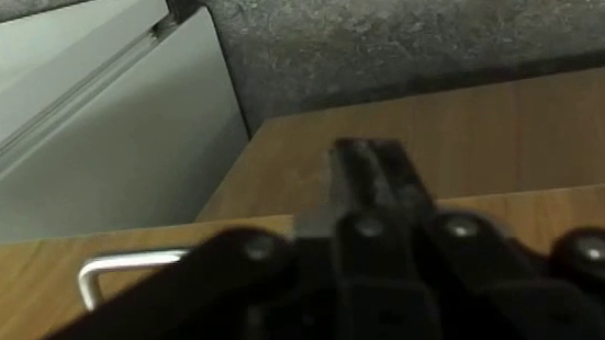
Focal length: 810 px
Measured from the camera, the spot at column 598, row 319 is 10 centimeters away.
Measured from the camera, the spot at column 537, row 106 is 79 centimeters away.
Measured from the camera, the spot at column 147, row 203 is 83 centimeters away.
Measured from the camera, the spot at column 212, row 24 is 105 centimeters away.
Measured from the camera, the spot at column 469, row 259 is 12 centimeters away.
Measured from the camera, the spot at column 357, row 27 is 101 centimeters away.
